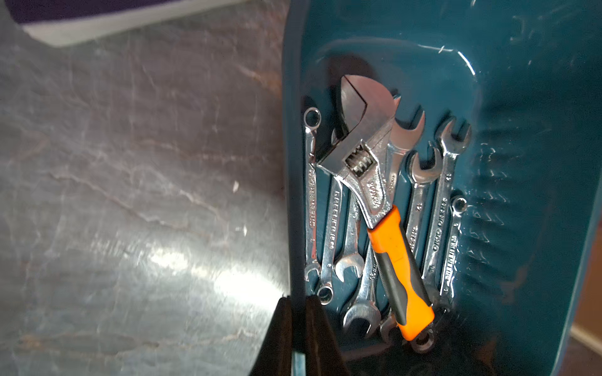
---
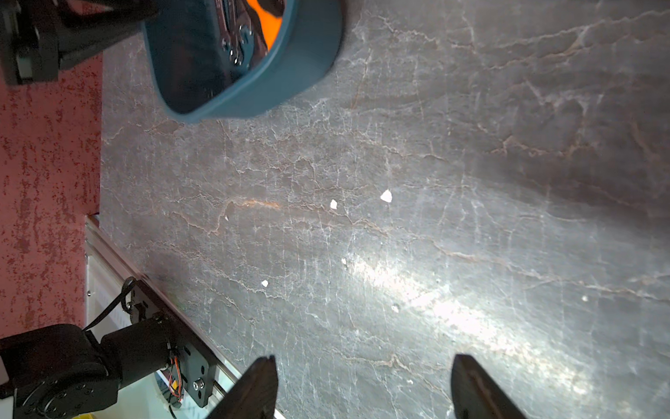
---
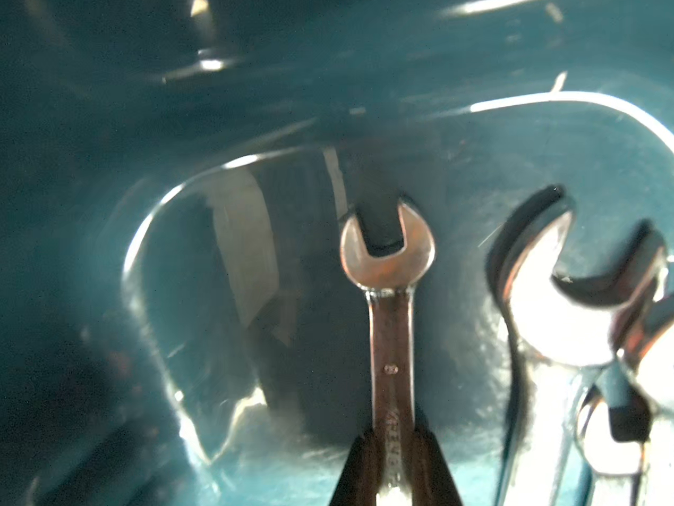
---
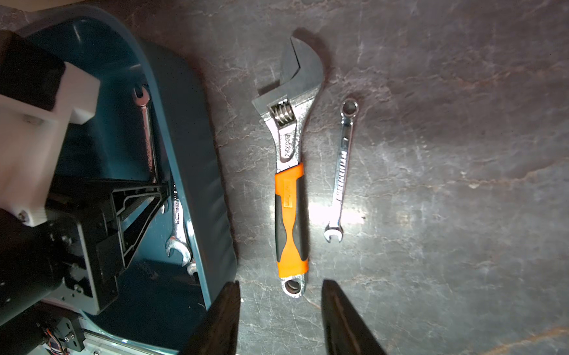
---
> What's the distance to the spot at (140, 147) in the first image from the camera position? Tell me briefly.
About 12.2 centimetres.
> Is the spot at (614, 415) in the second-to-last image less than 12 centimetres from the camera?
Yes.
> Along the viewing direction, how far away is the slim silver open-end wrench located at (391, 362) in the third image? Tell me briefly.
I'd estimate 8.3 centimetres.
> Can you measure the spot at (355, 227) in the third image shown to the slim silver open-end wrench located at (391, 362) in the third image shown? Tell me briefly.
3.1 centimetres or so.
